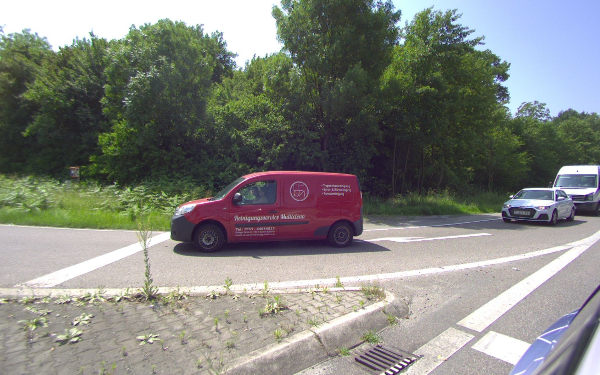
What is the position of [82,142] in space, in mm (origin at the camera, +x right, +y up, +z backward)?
(-14120, 2814, -20129)

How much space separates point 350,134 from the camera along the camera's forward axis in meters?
17.0

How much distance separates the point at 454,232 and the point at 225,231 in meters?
7.22

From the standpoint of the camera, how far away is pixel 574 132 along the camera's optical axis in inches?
2487

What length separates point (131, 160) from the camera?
1579 centimetres

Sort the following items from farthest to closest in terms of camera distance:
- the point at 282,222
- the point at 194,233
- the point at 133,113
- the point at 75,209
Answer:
the point at 133,113, the point at 75,209, the point at 282,222, the point at 194,233

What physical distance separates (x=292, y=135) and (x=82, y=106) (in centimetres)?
1490

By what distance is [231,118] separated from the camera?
1767cm

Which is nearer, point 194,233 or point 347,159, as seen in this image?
point 194,233

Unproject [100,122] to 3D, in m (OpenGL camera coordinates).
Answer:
(-12.63, 3.97, -19.57)

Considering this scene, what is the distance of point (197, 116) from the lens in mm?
16399

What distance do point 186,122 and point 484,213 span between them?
1623 centimetres

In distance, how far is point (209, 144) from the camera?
19.0 m

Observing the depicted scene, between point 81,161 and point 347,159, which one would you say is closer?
point 347,159

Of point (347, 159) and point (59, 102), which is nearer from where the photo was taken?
point (347, 159)

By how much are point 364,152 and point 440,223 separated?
6970 millimetres

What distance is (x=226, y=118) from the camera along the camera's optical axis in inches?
722

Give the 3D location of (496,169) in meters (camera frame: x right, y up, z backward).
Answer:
(23.61, 2.14, -37.78)

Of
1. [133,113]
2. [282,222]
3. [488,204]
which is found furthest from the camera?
[488,204]

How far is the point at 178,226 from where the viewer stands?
666 cm

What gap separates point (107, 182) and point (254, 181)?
1419cm

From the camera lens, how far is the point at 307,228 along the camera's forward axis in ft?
23.8

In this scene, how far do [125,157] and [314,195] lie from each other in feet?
42.1
